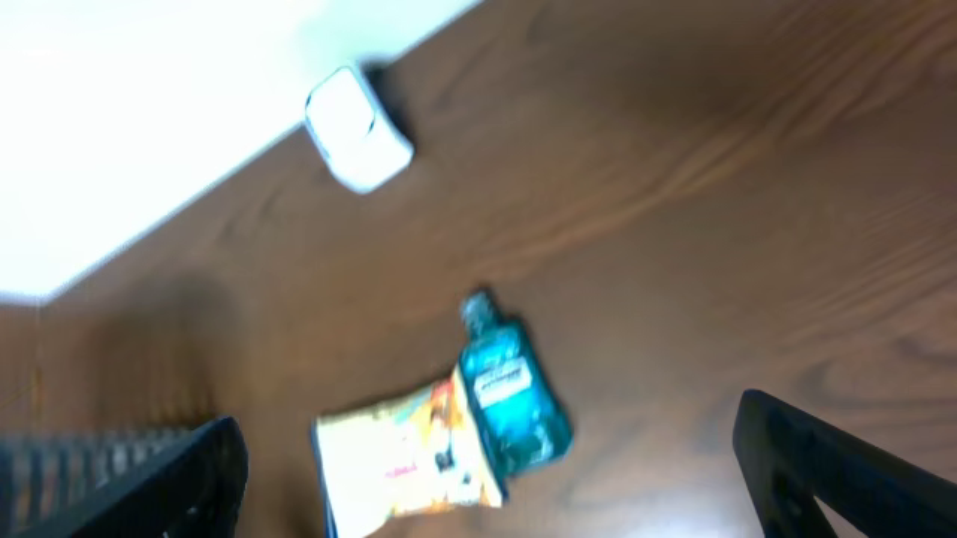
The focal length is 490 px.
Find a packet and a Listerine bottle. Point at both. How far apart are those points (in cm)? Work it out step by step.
Packet: pixel (399, 455), depth ~ 49.0 cm
Listerine bottle: pixel (519, 417), depth ~ 45.7 cm
Offset in the image plane ~ 12.7 cm
Depth offset = 49.0 - 45.7 = 3.3 cm
Distance = sqrt(offset in the image plane**2 + depth offset**2) = sqrt(12.7**2 + 3.3**2) = 13.1 cm
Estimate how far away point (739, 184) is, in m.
0.449
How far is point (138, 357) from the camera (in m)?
0.769
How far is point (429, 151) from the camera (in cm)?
60.6
